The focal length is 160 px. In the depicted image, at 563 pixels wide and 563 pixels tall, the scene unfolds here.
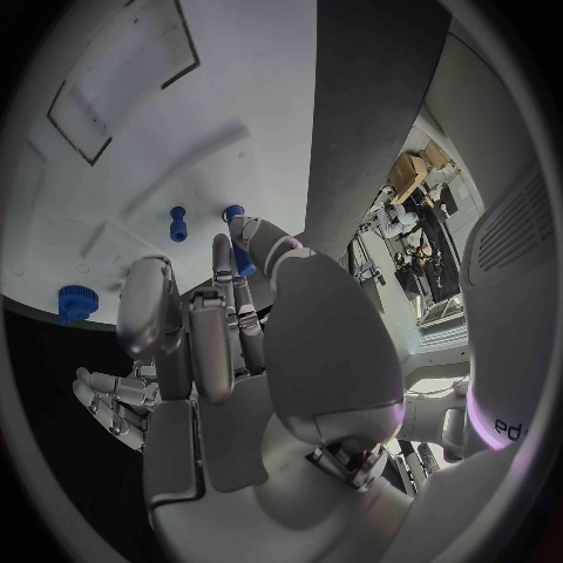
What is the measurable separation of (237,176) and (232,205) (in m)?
0.03

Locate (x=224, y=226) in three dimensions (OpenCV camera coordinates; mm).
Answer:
(-53, -43, 149)

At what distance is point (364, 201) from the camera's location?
24.0 cm

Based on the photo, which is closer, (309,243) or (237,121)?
(237,121)

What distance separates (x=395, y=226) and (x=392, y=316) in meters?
1.48

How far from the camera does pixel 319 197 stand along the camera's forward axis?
0.19 meters

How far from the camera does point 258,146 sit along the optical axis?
9.9 centimetres

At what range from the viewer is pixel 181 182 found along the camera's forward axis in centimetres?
8.9

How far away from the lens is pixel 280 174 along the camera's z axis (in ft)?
0.43

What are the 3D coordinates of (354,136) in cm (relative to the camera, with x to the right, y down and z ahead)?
(7.8, -11.7, 12.3)

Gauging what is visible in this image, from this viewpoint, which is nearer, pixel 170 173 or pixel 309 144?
pixel 170 173

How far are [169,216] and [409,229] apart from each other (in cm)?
281.1

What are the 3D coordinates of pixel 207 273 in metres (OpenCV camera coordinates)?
(-0.102, -0.008, 0.214)

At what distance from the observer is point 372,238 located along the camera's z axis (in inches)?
106.21

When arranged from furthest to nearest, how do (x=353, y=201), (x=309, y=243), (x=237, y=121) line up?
1. (x=309, y=243)
2. (x=353, y=201)
3. (x=237, y=121)

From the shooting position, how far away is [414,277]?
2232 mm

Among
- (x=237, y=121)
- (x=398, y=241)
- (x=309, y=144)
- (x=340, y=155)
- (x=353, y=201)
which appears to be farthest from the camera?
(x=398, y=241)

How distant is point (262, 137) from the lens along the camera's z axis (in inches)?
3.74

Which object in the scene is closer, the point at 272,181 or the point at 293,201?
the point at 272,181

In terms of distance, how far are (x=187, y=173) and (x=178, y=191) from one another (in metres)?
0.01

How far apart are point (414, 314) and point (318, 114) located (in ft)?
12.74

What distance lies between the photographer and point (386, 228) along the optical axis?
211.1 cm

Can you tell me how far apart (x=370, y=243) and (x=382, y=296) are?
867 mm
